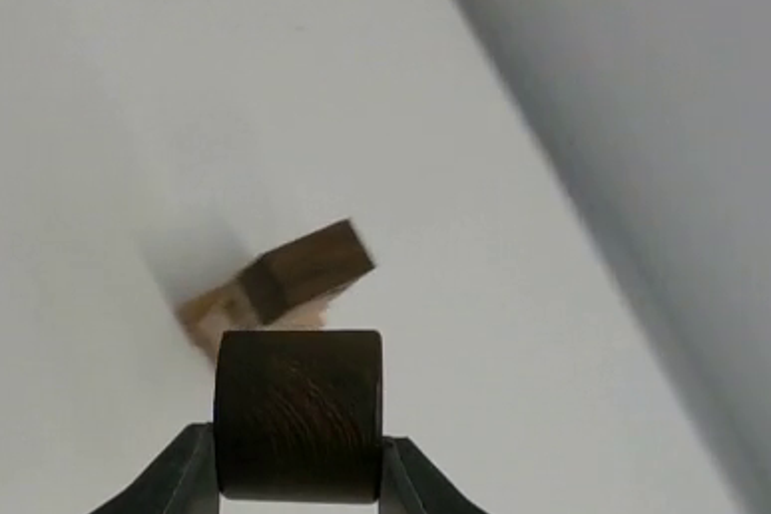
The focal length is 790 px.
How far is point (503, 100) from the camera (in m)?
0.673
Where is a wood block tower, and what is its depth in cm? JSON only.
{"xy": [285, 287], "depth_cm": 37.1}
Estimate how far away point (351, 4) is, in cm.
61.6
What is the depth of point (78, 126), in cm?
46.0
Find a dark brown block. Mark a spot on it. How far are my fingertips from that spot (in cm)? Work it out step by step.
Where the fingertips would meet: at (294, 448), depth ~ 14.9 cm
Dark brown block: at (297, 415), depth ~ 14.0 cm
Forward = object depth - fingertip depth = 14.0 - 14.9 = -0.9 cm
Right of the fingertips ~ 0.1 cm
Down from the fingertips ~ -0.7 cm
Total distance = sqrt(forward**2 + right**2 + down**2) = sqrt((-0.9)**2 + 0.1**2 + (-0.7)**2) = 1.1 cm
